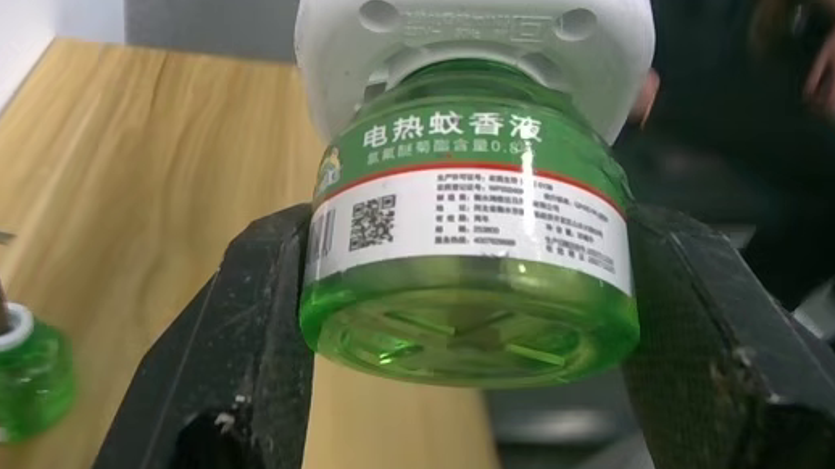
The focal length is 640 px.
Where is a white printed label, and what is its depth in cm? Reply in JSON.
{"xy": [463, 210], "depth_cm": 6.8}
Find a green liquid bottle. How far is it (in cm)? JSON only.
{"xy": [469, 252], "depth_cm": 6.6}
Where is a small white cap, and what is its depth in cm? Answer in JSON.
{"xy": [23, 323], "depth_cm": 24.5}
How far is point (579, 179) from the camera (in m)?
0.074
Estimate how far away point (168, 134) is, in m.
0.442
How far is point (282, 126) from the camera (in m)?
0.477
